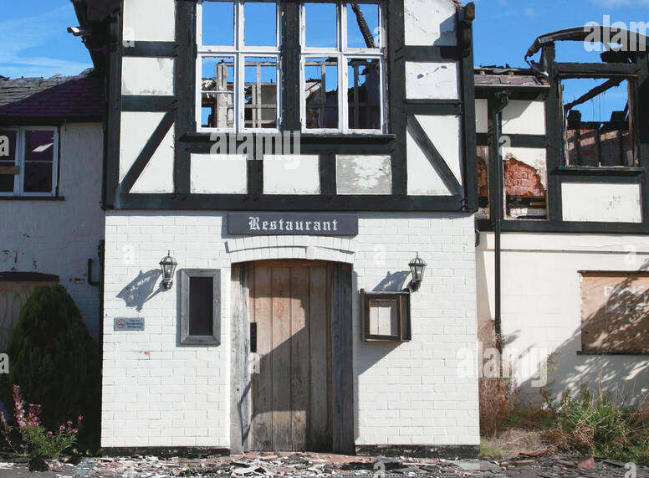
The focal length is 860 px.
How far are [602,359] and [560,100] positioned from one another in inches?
159

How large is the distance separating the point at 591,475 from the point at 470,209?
341 cm

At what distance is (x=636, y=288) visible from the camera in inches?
534

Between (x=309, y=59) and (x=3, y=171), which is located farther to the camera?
(x=3, y=171)

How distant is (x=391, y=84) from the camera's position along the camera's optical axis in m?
11.2

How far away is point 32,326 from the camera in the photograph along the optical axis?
36.8 ft

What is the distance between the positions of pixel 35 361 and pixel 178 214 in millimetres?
2735

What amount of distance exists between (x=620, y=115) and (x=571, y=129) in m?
1.11

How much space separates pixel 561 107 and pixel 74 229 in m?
7.93

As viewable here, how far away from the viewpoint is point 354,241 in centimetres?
1095

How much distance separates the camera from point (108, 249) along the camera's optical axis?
10.5 meters

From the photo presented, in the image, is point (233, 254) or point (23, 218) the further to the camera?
point (23, 218)

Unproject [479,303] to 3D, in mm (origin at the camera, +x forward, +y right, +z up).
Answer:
(13192, 2319, -957)

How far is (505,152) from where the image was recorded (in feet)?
44.2

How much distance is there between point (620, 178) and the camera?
13634mm

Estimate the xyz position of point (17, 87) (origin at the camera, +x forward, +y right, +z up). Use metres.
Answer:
(14.20, -5.26, 2.59)

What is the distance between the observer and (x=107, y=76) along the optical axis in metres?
11.1

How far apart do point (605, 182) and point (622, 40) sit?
7.68 feet

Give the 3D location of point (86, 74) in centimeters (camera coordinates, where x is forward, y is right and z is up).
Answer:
(1450, -414, 285)

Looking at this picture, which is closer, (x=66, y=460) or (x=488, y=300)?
(x=66, y=460)

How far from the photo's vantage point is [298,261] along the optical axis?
36.5 feet
